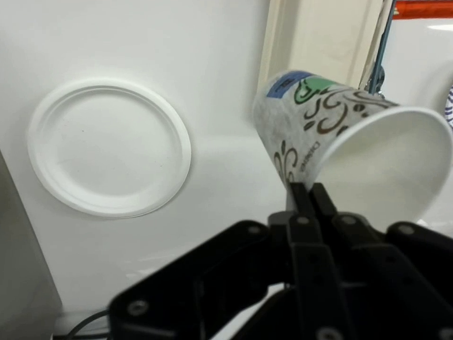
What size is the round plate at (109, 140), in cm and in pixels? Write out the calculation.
Actual size ≈ 22.5 cm
Opposite edges: (28, 148), (190, 148)
Size in the image = 190 - 28 = 162 px
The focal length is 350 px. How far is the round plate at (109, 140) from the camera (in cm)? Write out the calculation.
Distance = focal length · actual size / size in the image = 350 · 22.5 / 162 = 48.6 cm
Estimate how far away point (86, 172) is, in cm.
53.0
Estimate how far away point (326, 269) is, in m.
0.093
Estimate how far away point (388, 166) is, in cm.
21.7
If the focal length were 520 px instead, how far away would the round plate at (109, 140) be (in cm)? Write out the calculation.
Distance = focal length · actual size / size in the image = 520 · 22.5 / 162 = 72.2 cm
